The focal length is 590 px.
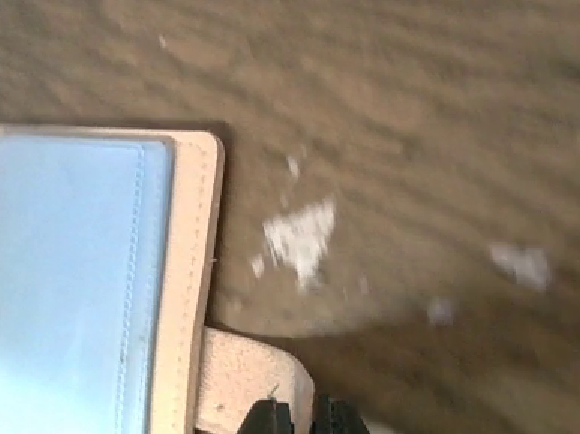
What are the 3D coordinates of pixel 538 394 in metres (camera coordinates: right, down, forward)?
(0.041, 0.029, 0.096)

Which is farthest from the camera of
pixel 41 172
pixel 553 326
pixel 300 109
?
pixel 41 172

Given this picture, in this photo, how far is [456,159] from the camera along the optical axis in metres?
0.104

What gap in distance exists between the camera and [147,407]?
129 millimetres

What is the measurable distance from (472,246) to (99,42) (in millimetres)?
106

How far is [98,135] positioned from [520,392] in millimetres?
110

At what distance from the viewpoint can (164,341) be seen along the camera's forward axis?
12.8 cm

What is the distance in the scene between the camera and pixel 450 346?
103 millimetres

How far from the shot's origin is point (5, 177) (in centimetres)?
15.5

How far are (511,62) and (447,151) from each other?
19mm

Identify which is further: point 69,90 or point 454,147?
point 69,90

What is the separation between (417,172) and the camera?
0.354 ft

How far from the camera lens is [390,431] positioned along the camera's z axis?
10.7 cm

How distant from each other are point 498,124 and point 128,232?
0.270 ft

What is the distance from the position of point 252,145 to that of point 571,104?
6.2 centimetres

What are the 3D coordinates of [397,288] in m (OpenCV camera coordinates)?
(0.020, 0.013, 0.108)

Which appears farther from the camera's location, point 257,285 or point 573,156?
point 257,285

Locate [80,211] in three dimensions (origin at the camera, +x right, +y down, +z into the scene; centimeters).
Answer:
(-5.1, -0.1, 14.1)

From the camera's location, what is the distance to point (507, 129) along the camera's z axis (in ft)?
0.330

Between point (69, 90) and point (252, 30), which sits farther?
point (69, 90)

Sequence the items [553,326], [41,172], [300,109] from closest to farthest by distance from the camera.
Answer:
[553,326], [300,109], [41,172]

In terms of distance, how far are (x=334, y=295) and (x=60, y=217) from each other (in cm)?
7.4

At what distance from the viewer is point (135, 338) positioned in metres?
0.131
